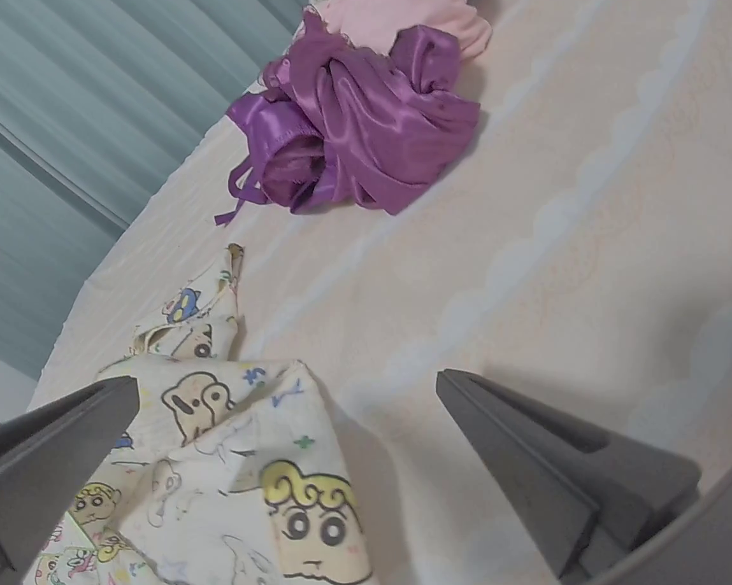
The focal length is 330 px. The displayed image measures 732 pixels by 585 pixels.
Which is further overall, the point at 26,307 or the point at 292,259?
the point at 26,307

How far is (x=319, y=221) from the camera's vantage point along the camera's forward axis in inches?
9.21

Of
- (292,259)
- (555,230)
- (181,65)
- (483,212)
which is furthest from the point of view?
(181,65)

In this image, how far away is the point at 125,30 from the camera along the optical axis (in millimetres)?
811

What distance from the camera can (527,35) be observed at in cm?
18.8

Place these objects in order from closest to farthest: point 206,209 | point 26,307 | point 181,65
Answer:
point 206,209
point 181,65
point 26,307

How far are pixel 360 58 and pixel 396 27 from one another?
57mm

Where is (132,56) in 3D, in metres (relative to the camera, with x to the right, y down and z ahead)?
(-0.929, -0.949, 0.890)

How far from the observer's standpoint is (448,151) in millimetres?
177

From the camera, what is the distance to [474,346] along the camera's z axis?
0.422 feet

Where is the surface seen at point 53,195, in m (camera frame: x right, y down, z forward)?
(-1.468, -0.398, 1.063)

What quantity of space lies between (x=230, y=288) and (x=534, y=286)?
0.737ft

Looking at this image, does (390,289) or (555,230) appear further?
(390,289)

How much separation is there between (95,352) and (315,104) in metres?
0.545

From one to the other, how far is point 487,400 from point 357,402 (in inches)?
2.94

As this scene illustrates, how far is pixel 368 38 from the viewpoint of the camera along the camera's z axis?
216mm

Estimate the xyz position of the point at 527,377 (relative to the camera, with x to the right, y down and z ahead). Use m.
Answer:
(0.055, 0.030, 0.112)

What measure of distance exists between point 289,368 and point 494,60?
24.5 cm

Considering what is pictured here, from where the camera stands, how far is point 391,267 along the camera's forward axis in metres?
0.173

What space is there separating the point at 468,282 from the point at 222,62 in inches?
57.67

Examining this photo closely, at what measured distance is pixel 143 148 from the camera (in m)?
1.141

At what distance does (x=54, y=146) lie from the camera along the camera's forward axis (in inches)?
37.10
